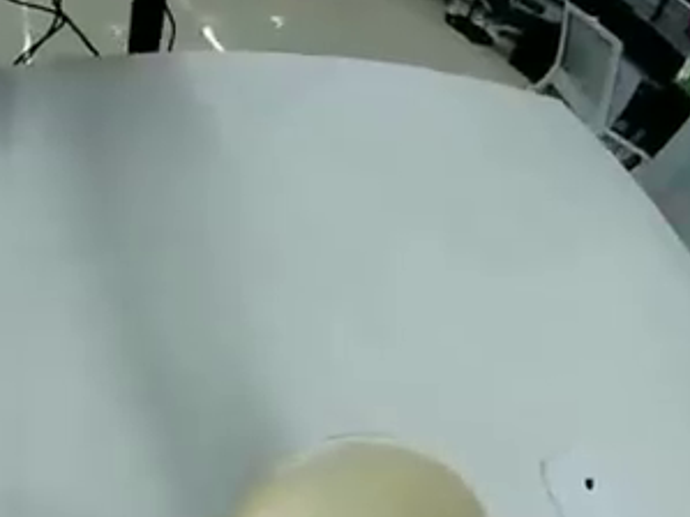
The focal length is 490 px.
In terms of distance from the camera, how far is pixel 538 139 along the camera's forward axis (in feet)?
2.019

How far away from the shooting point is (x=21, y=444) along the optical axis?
0.159m

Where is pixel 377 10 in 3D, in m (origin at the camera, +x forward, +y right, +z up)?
(3.232, 0.333, 1.808)

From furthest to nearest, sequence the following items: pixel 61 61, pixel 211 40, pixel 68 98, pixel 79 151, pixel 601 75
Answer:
1. pixel 211 40
2. pixel 601 75
3. pixel 61 61
4. pixel 68 98
5. pixel 79 151

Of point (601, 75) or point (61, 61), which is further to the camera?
point (601, 75)

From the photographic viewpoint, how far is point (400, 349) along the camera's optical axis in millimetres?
277

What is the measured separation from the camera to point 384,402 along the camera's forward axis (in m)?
0.249

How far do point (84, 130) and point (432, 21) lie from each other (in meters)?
3.890

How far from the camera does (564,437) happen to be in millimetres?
287

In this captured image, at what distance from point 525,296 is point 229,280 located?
0.232 metres

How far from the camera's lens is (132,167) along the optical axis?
0.291 m

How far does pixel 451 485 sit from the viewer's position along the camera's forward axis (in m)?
0.143

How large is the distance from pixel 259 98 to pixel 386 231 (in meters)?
0.170

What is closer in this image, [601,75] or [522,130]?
[522,130]

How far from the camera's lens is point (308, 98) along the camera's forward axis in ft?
1.423

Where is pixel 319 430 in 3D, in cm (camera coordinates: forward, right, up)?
(22.4, -1.0, -8.3)

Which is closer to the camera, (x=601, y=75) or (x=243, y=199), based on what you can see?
(x=243, y=199)

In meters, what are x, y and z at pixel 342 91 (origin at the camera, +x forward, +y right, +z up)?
(0.468, 0.004, 0.168)

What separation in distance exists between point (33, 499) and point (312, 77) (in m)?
0.440

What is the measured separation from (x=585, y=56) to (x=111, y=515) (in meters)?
1.828

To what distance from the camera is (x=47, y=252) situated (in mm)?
225

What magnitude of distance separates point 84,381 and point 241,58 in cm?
36.3

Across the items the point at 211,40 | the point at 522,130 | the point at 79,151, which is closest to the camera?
the point at 79,151
